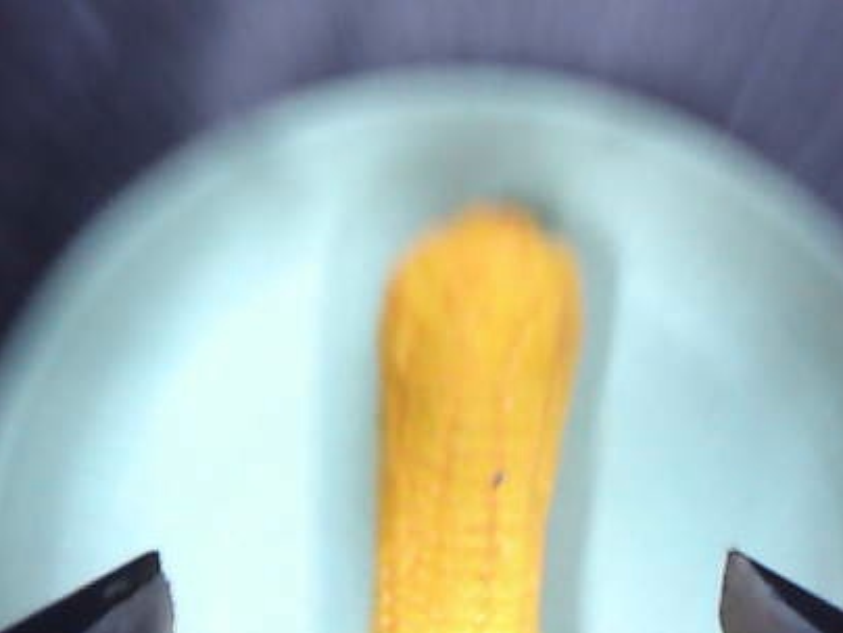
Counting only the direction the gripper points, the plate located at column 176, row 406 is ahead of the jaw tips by 7.5 centimeters.
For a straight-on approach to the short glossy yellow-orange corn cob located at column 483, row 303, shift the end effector 0.7 centimeters right and 2.6 centimeters up.
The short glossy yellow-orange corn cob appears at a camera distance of 17.0 centimeters.
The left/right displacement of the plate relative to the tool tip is 5.9 centimeters left.
